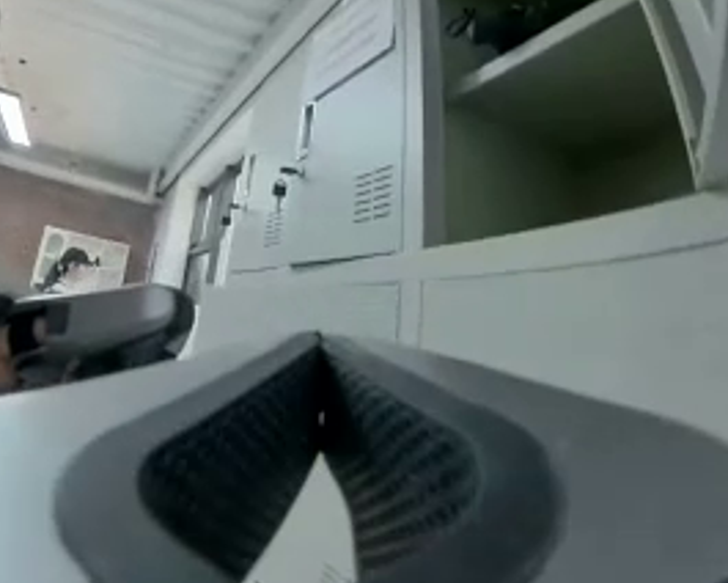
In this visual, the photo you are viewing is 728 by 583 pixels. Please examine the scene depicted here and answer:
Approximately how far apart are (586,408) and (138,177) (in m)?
4.87

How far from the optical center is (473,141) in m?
0.45

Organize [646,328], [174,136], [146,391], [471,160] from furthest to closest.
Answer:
[174,136], [471,160], [646,328], [146,391]

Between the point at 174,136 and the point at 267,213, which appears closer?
the point at 267,213

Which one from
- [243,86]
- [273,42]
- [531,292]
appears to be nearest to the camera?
[531,292]

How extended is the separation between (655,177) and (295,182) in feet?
1.77

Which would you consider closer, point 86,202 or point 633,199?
point 633,199

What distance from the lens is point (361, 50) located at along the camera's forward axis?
51.4 cm

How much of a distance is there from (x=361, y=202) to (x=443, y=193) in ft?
0.36

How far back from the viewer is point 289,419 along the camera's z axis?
107 millimetres

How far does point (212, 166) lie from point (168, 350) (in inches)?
138.17

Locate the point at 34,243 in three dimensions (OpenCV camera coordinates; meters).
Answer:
(-3.289, -0.255, 3.547)

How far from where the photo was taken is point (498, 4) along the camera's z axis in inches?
19.84

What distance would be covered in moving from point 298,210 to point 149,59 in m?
2.47

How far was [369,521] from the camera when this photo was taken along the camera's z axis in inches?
4.26

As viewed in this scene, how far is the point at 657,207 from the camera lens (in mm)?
228

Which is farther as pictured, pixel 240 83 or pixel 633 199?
pixel 240 83

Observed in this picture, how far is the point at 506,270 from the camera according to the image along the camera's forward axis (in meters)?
0.32

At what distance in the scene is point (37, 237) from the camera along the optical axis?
11.682 ft

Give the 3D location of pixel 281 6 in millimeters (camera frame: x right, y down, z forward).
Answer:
(-430, -1446, 1775)

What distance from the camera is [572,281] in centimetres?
27.7

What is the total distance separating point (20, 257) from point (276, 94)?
418.8 centimetres

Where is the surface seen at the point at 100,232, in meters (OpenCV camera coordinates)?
(-2.739, -0.464, 3.905)
